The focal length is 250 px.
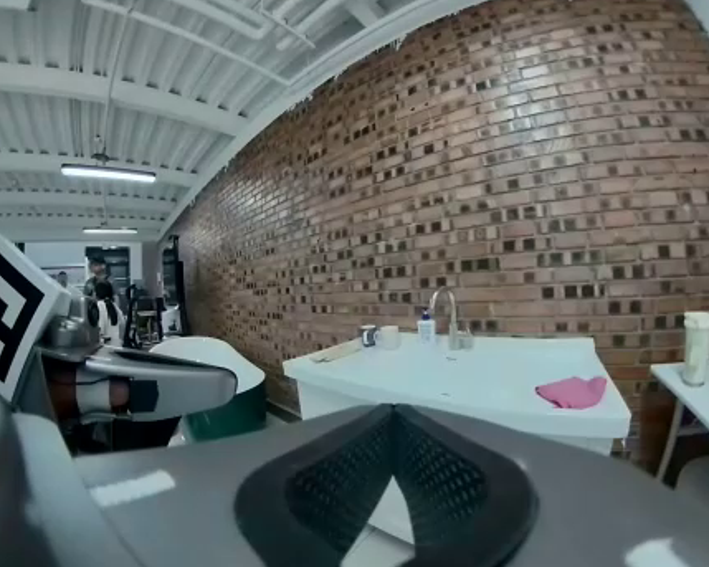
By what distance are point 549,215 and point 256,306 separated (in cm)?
204.4

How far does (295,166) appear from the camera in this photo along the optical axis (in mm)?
1659

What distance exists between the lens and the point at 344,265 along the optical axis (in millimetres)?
1375

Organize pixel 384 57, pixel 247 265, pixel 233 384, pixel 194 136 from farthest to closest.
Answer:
pixel 194 136, pixel 247 265, pixel 384 57, pixel 233 384

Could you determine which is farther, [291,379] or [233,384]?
[291,379]

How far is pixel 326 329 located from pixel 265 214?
105.8 cm

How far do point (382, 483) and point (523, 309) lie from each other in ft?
3.086

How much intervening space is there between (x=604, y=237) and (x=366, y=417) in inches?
39.62

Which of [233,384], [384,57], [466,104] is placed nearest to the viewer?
[233,384]

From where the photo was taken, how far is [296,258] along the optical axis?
1654 millimetres

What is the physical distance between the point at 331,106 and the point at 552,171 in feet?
4.463

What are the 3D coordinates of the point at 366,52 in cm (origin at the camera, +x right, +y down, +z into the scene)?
(1.7, -144.5, 123.3)

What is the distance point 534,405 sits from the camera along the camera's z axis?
420 mm

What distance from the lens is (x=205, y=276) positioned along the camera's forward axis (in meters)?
2.876

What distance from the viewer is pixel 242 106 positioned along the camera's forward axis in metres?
2.185

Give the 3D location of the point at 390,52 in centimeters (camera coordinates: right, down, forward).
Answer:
(15.8, -134.2, 112.6)

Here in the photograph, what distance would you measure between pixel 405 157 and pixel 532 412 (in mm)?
1129

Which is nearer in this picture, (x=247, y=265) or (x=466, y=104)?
(x=466, y=104)

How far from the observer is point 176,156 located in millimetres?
2886

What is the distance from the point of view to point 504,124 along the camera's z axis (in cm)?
79.3

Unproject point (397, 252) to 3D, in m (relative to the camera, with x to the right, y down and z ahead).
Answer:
(0.200, -0.148, 1.155)

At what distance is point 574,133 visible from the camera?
62.2 cm
